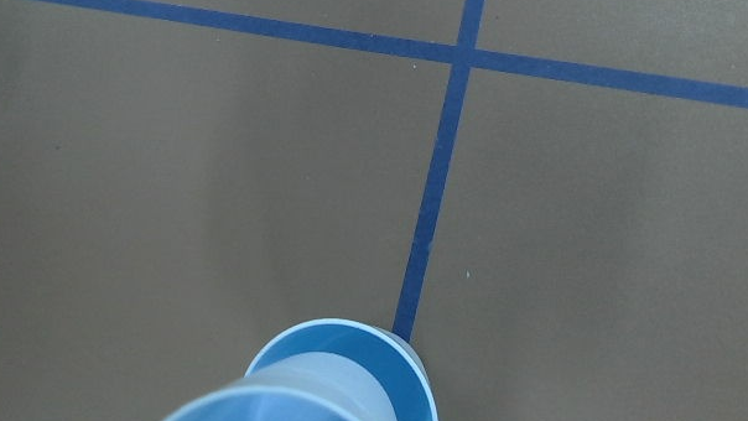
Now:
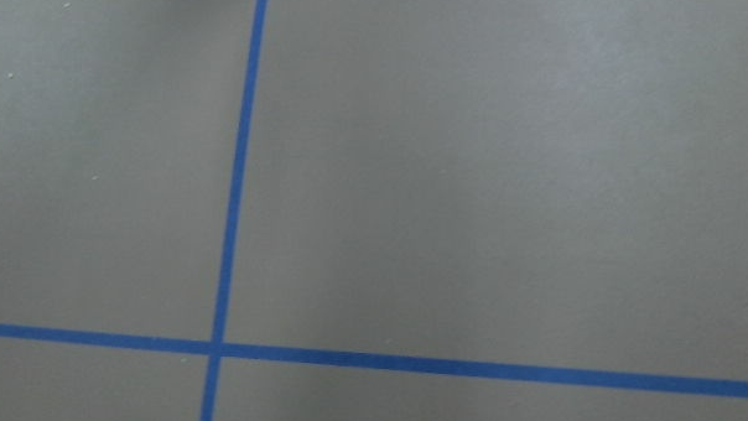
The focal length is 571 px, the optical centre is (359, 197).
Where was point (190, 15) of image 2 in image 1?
out of view
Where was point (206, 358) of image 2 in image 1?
[450, 65]
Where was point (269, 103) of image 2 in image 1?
out of view
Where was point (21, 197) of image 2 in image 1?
out of view
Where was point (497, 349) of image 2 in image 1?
out of view
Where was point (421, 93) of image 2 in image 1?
out of view
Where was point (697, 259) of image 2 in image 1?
out of view
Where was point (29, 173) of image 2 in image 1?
out of view
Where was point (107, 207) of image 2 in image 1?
out of view
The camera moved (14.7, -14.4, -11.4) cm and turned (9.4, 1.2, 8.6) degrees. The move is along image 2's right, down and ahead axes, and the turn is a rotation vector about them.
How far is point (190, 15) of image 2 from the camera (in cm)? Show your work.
In image 1: out of view, so can't triangulate
Estimated depth ≈ 51.4 cm
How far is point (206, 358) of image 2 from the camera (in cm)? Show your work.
In image 1: (450, 65)
Lens distortion: small
With the camera's turn undone = (450, 65) rotated by (-9.4, -1.2, -8.6) degrees = (422, 150)
Shift in x = 422 - 206 = 216 px
Pixels from centre = 422 - 359 = 63 px
Depth = (focal length · move right - pixels from centre · move ahead) / shift = (571 · 14.7 - 63 · (-11.4)) / 216 = (8393.7 - (-718.2)) / 216 = 9111.9 / 216 = 42.2 cm
